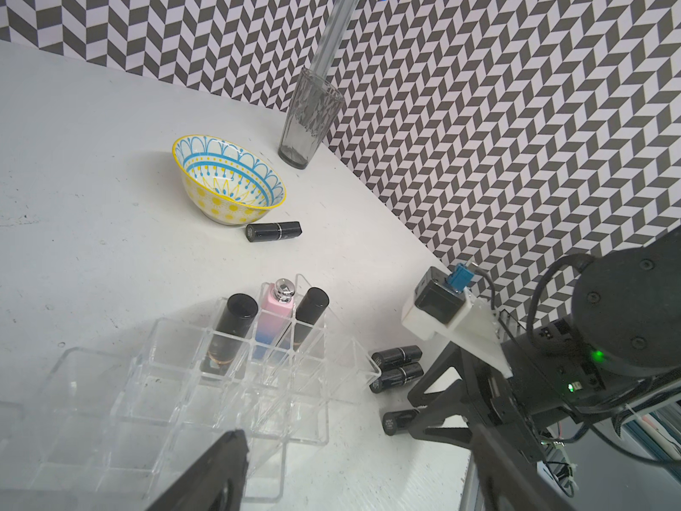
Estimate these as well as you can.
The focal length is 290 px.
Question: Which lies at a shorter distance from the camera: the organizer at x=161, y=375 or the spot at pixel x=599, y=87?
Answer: The organizer at x=161, y=375.

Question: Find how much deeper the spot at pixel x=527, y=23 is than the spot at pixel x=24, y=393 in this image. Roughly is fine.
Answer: 37 cm.

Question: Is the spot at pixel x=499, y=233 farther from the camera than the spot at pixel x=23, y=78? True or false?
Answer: True.

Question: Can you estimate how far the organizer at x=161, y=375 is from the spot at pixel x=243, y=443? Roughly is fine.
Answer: 16 cm.

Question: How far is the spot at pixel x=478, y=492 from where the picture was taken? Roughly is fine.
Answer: 27 cm.

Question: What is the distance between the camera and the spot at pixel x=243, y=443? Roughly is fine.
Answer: 9 cm.

